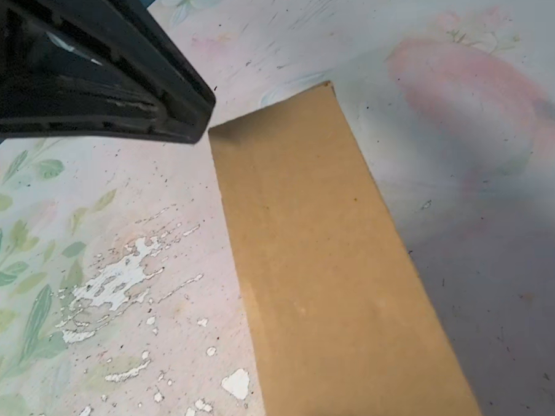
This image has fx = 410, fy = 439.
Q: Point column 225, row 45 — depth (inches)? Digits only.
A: 19.1
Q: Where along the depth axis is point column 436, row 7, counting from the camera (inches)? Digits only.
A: 15.3
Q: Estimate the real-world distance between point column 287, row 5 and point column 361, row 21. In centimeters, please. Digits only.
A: 10.2
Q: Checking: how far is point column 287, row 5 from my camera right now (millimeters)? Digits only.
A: 480
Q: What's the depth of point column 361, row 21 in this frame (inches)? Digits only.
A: 16.5
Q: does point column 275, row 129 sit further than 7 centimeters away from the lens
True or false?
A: True.
